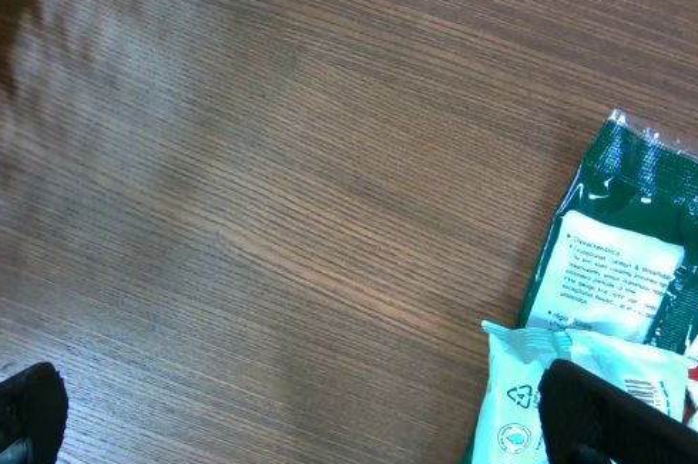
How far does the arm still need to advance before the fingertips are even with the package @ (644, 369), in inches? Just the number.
2.8
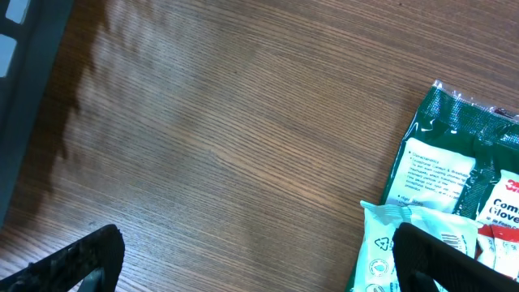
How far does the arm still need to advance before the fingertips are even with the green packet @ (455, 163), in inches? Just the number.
4.1
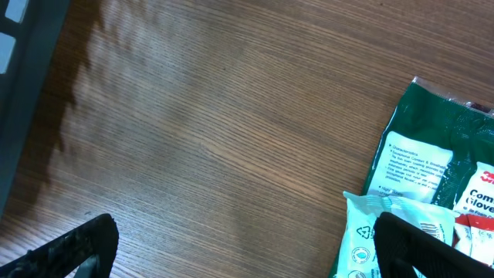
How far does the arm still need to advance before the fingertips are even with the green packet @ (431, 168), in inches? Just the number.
3.9
